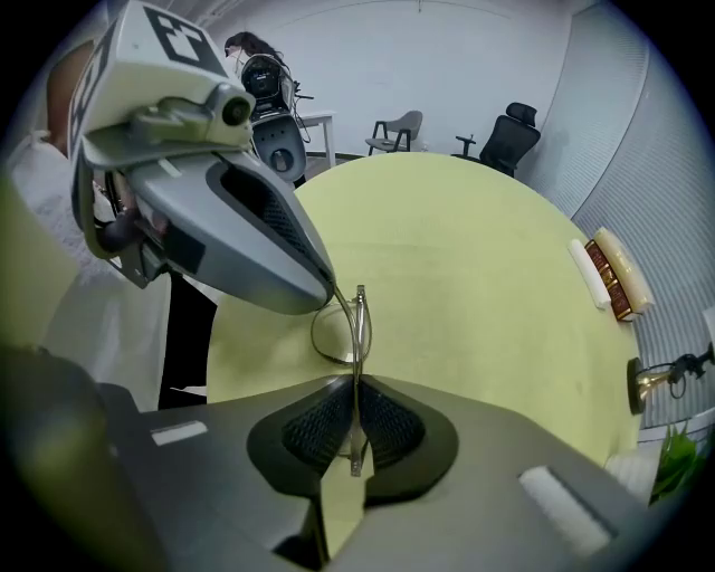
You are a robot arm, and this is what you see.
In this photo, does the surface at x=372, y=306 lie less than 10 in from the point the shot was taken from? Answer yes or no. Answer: Yes.
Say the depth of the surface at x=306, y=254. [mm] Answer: 86 mm.
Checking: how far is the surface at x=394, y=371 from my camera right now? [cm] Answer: 13.3 cm.
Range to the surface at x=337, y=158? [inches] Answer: 85.9 in.
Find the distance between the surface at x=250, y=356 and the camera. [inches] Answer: 5.3 in.
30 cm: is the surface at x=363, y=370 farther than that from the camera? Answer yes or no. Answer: No.
